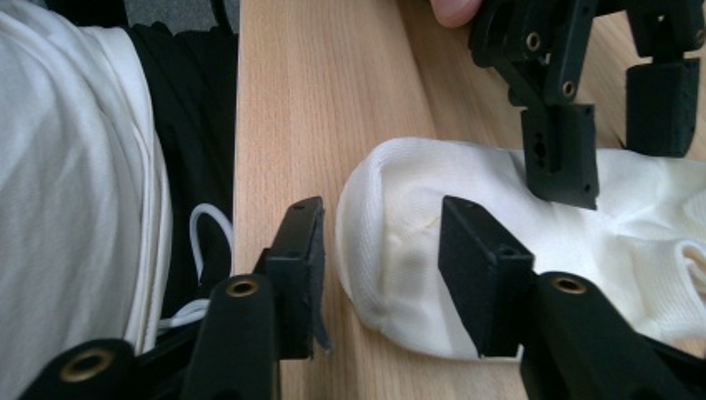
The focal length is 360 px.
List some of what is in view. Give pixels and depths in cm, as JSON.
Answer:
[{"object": "drawstring", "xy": [195, 229], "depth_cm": 18.2}]

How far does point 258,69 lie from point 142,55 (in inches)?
3.68

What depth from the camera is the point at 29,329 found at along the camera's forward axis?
11.1cm

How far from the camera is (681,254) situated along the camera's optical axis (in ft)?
0.40

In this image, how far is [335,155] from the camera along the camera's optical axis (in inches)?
5.84

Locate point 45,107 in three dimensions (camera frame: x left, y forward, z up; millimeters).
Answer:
(113, 132, 34)

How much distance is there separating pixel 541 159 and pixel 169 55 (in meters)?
0.21

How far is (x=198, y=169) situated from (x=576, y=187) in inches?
6.59

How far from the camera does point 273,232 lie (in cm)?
13.0

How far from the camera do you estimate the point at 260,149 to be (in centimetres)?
14.5

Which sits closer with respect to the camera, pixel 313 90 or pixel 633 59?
pixel 313 90

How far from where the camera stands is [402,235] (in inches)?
4.62

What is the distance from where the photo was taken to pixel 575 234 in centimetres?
13.8

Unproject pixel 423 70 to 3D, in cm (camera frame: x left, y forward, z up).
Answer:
(-3.5, 17.8, 6.3)

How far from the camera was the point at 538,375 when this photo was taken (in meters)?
0.06

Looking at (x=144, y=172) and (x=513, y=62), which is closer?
(x=513, y=62)

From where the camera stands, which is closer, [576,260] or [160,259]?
[576,260]

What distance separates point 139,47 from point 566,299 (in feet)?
0.81
